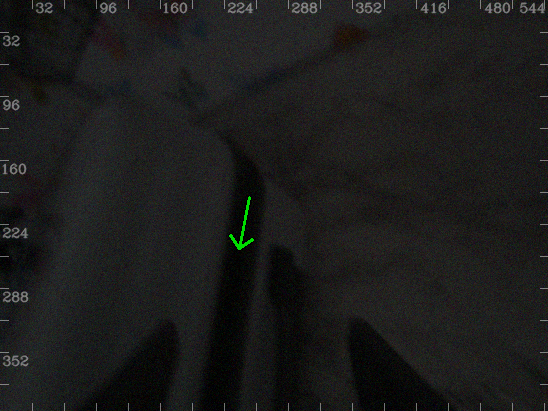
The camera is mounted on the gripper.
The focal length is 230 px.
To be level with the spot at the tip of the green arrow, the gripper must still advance 94 millimeters.
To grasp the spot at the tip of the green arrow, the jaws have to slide left.
